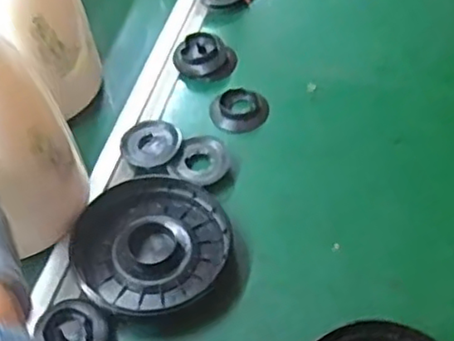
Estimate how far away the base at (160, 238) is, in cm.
59.7
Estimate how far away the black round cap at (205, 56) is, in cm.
73.1
